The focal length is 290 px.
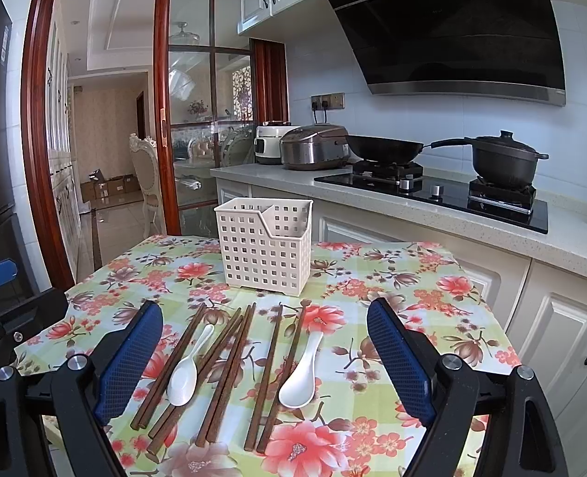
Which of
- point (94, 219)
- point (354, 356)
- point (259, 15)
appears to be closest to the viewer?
point (354, 356)

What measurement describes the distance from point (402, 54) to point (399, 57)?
2.5 centimetres

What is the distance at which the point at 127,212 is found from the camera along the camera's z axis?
12.683 feet

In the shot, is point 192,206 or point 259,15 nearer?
point 259,15

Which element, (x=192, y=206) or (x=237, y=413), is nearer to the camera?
(x=237, y=413)

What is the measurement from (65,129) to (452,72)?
11.767ft

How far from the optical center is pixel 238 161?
184.4 cm

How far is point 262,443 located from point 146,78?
576.9 centimetres

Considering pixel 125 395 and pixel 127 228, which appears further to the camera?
pixel 127 228

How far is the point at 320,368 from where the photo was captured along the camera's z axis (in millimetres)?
325

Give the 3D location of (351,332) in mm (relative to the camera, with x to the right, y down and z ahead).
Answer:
(85, 134, 389)

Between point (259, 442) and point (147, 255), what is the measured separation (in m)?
0.550

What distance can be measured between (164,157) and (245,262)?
49.58 inches

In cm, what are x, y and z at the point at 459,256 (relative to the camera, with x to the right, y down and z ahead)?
(40.4, 4.6, 61.0)

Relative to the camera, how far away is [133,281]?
1.704 feet

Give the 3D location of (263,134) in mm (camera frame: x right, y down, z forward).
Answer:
(-161, -584, 1525)

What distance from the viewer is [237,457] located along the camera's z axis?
8.16 inches

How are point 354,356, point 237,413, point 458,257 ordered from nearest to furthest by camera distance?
1. point 237,413
2. point 354,356
3. point 458,257

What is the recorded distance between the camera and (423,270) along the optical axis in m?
0.552

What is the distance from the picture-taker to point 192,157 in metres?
1.610

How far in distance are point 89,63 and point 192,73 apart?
3531 millimetres

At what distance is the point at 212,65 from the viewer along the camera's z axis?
1501 mm

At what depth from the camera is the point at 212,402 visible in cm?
26.5
